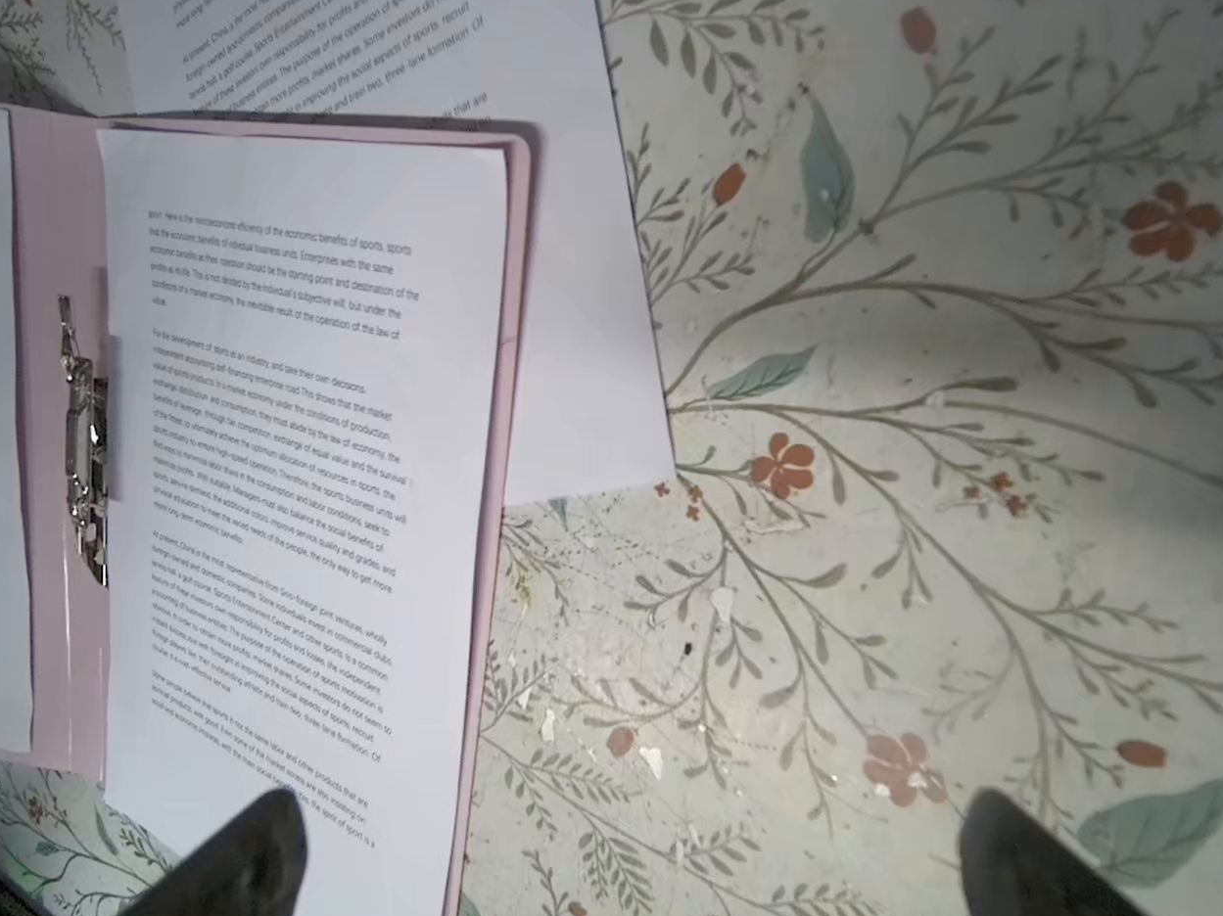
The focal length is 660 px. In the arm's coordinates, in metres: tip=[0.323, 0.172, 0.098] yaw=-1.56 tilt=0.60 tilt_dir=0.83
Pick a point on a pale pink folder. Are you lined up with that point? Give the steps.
Pale pink folder: at (52, 139)
Where the gripper would land, going straight down: (782, 634)
Error right in the picture ≈ -0.323 m
Error up in the picture ≈ 0.168 m
Picture right, in the arm's axes = (cos(yaw), sin(yaw)) = (cos(-1.56), sin(-1.56)) = (0.011, -1.000)
Picture up, in the arm's axes = (-sin(yaw), cos(yaw)) = (1.000, 0.011)
Move = error right × picture right + error up × picture up = -0.323 × (0.011, -1.000) + 0.168 × (1.000, 0.011) = (0.164, 0.325) m
Goal = tip + move = (0.323, 0.172) + (0.164, 0.325) = (0.487, 0.497) m
Length of the move = √(0.164² + 0.325²) = 0.364 m
Lined up (within 0.02 m)? 0.364 ≥ 0.02, so no
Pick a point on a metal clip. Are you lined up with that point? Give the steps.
Metal clip: at (84, 445)
Where the gripper would land, going straight down: (782, 634)
Error right in the picture ≈ -0.326 m
Error up in the picture ≈ 0.041 m
Picture right, in the arm's axes = (cos(yaw), sin(yaw)) = (cos(-1.56), sin(-1.56)) = (0.011, -1.000)
Picture up, in the arm's axes = (-sin(yaw), cos(yaw)) = (1.000, 0.011)
Move = error right × picture right + error up × picture up = -0.326 × (0.011, -1.000) + 0.041 × (1.000, 0.011) = (0.037, 0.326) m
Goal = tip + move = (0.323, 0.172) + (0.037, 0.326) = (0.360, 0.498) m
Length of the move = √(0.037² + 0.326²) = 0.328 m
Lined up (within 0.02 m)? 0.328 ≥ 0.02, so no
